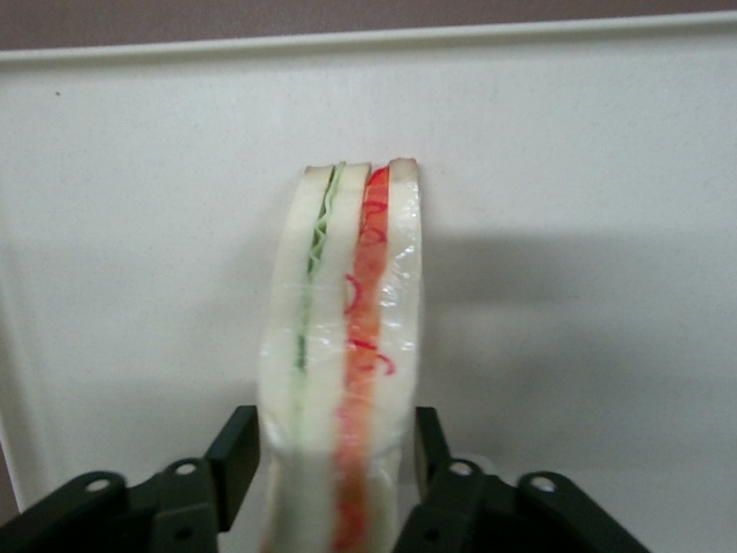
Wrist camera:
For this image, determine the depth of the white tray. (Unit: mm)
184 millimetres.
